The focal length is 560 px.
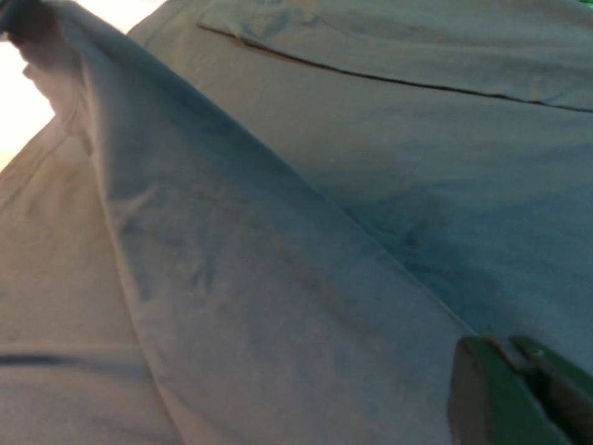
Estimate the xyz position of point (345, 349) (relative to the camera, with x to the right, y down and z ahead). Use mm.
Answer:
(32, 83, 367)

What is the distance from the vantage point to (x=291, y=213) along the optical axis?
1.332 ft

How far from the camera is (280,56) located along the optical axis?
21.66 inches

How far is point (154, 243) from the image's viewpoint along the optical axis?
1.361 ft

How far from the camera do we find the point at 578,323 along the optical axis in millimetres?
359

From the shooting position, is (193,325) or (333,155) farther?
(333,155)

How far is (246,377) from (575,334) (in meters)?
0.211

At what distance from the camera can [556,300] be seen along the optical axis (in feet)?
1.213

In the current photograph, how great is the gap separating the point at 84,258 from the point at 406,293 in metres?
0.248

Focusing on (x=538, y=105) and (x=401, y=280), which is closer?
(x=401, y=280)

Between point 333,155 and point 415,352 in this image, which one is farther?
point 333,155

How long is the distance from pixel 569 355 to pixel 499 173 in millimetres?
149

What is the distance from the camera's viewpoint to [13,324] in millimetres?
408

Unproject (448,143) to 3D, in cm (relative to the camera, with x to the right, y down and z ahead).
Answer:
(12.4, -6.4, 46.0)

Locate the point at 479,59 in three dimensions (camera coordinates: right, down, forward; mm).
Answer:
(165, -146, 511)

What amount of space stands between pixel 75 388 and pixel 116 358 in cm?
3.2

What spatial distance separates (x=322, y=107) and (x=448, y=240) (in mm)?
174

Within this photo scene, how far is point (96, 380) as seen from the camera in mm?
375

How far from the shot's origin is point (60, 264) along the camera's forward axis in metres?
0.437

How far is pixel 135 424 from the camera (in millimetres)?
354

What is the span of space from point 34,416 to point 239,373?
0.137m
